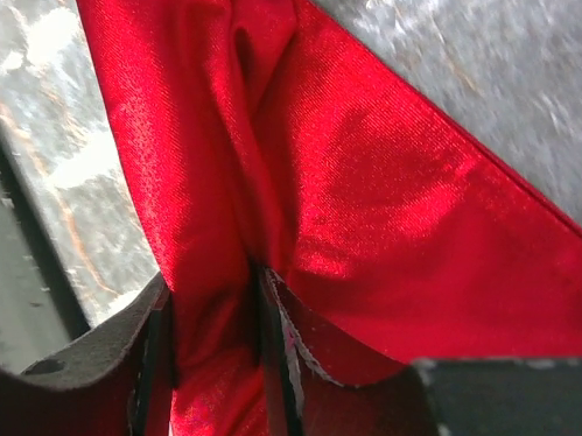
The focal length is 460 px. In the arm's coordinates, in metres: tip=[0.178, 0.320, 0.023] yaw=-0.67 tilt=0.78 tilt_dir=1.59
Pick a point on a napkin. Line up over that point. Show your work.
Napkin: at (343, 181)
Spot straight below the gripper: (236, 268)
Gap right in the image ≈ 0.037 m
Gap up in the image ≈ 0.036 m
Image right, in the arm's axes = (cos(yaw), sin(yaw)) = (cos(-0.67), sin(-0.67)) = (0.784, -0.621)
Image up, in the arm's axes = (-sin(yaw), cos(yaw)) = (0.621, 0.784)
Move = gap right · image right + gap up · image up = 0.037 · (0.784, -0.621) + 0.036 · (0.621, 0.784) = (0.051, 0.005) m
New position = tip + move = (0.178, 0.320) + (0.051, 0.005) = (0.229, 0.325) m
Distance to move = √(0.051² + 0.005²) = 0.051 m
Lined up to begin with (within 0.02 m)? 0.051 ≥ 0.02, so no
